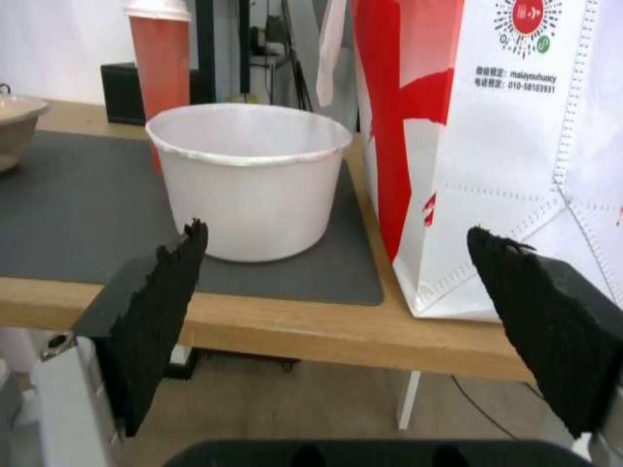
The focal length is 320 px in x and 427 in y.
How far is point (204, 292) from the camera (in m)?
0.302
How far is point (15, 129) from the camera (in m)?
0.426
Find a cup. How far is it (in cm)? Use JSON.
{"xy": [158, 21], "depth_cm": 41.8}
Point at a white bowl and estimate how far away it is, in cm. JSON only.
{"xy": [250, 169], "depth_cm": 27.9}
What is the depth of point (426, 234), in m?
0.274
